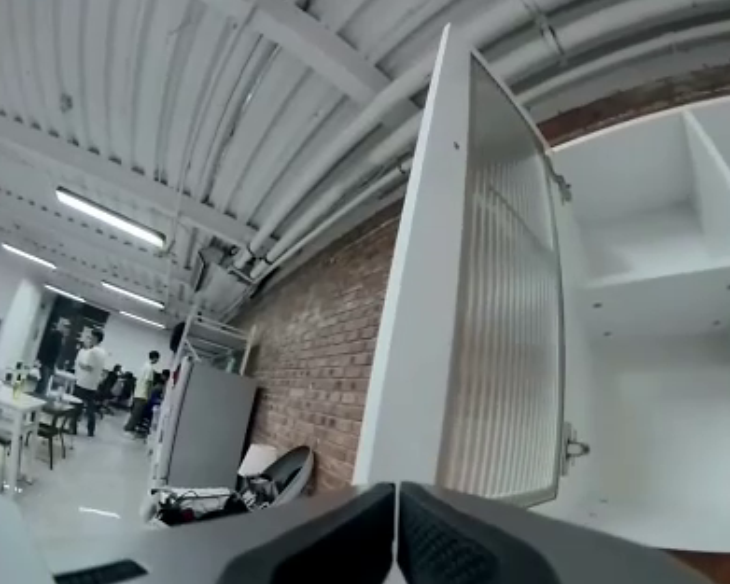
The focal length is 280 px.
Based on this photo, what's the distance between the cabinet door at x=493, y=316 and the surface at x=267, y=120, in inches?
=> Roughly 78.4 in.
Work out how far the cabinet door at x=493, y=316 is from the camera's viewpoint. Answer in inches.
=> 7.4 in or so.
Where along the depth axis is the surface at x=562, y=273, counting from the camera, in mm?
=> Around 330 mm.
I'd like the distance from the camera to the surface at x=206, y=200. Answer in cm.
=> The surface at x=206, y=200 sits about 253.6 cm away.
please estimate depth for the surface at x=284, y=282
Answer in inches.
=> It's roughly 104.6 in from the lens.
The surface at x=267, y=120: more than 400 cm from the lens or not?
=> no
